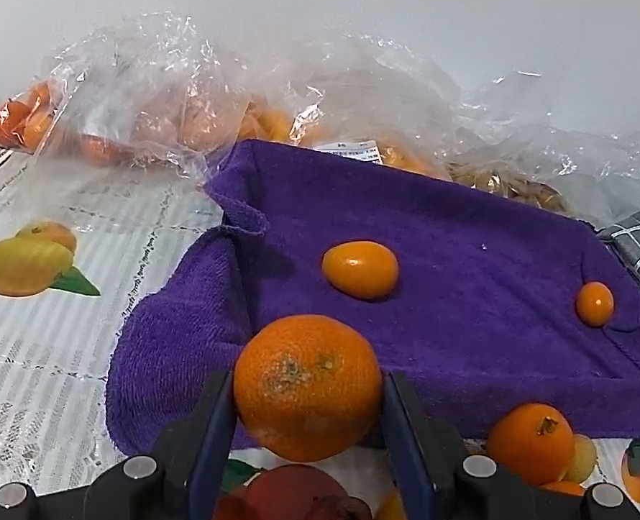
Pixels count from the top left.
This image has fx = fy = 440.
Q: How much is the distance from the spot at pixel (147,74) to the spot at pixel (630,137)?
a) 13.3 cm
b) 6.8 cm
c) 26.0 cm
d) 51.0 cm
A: d) 51.0 cm
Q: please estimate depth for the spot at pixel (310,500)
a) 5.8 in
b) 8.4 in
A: a) 5.8 in
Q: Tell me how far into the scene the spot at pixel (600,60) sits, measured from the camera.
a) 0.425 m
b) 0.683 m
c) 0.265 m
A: a) 0.425 m
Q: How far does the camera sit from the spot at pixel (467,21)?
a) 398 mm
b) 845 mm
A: a) 398 mm
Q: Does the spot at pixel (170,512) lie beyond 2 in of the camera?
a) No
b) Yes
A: b) Yes
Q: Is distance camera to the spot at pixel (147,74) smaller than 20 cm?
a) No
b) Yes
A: a) No
